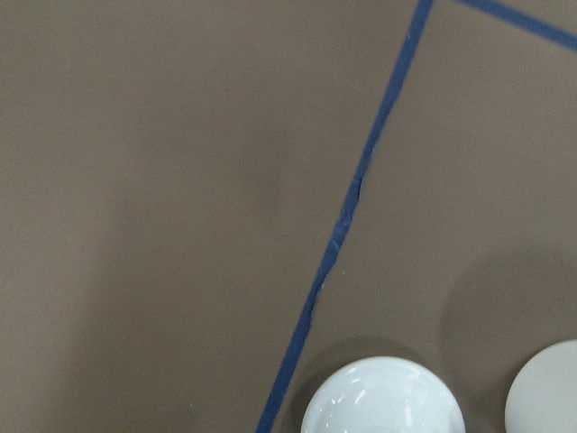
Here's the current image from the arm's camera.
So how far away from us is pixel <504, 91> in this picture?
Answer: 27.5cm
Depth to pixel <125, 27>, please.
Answer: 27.1cm
Distance of pixel <177, 190> from the lens?
Answer: 27.4cm
Camera distance of pixel <297, 265>?
Answer: 27.7cm
How far does pixel <79, 265> lie from the point of view of this shot?
Answer: 27.5cm
